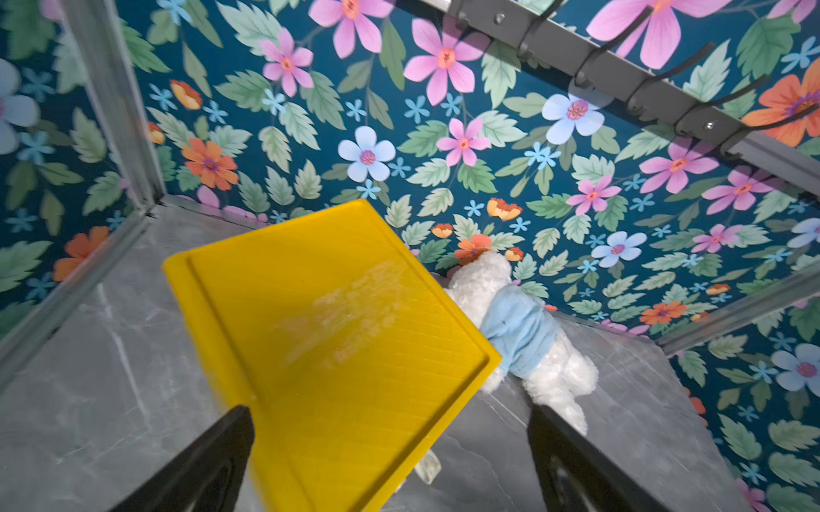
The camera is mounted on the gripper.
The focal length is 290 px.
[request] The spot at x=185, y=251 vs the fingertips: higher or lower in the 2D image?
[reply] Higher.
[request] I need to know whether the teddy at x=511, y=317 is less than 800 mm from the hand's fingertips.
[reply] Yep.
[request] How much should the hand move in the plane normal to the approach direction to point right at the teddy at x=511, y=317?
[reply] Right by 187 mm / down by 203 mm.
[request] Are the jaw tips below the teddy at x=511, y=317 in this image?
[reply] Yep.
